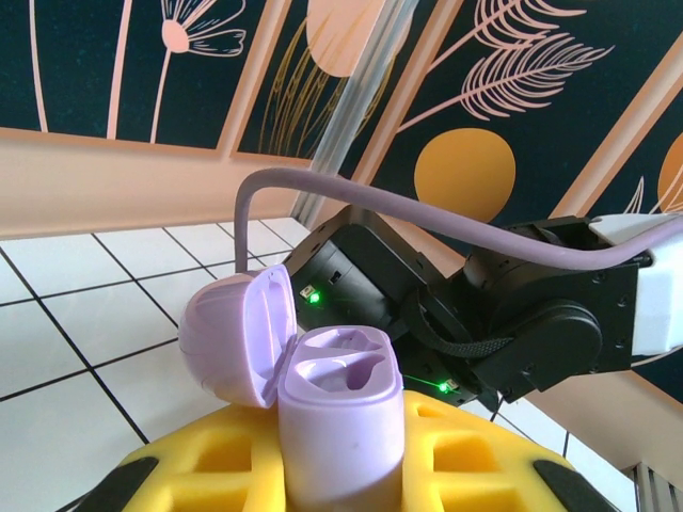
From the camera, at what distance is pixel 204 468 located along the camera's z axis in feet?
0.23

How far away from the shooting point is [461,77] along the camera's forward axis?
2.341ft

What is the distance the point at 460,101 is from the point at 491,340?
628mm

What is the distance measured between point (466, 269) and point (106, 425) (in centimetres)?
29.5

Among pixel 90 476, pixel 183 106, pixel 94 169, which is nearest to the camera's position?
pixel 90 476

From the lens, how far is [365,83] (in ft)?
2.58

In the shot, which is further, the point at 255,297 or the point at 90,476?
the point at 90,476

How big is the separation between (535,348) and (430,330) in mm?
46

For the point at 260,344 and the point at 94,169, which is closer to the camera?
the point at 260,344

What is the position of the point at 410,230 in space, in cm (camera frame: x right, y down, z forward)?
(13.4, -5.2, 79.7)

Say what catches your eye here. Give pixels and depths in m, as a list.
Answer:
- lilac charging case (339, 421): 0.060 m

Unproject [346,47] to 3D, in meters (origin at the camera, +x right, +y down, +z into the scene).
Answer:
(0.012, -0.366, 0.728)

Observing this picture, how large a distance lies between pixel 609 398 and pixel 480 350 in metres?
0.61

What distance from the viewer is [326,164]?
2.804 ft

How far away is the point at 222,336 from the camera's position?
6.8 centimetres

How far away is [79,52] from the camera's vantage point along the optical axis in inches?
16.79

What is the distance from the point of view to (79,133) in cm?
47.2

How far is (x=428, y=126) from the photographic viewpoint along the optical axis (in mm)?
756
